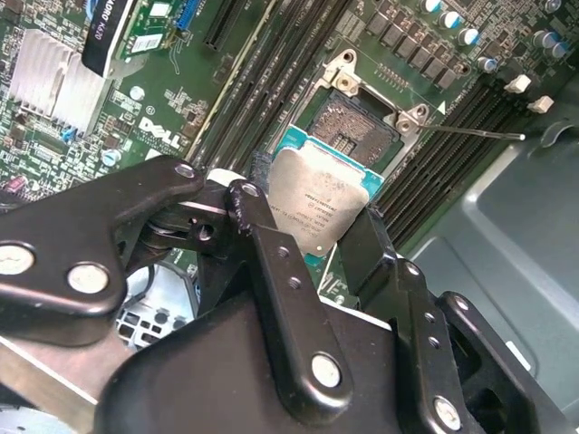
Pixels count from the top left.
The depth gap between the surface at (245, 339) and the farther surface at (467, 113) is 15.6 cm.
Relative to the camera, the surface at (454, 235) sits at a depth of 24.1 cm.
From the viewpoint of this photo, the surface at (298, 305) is 7.2 cm away.
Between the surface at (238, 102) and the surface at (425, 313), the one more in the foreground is the surface at (425, 313).
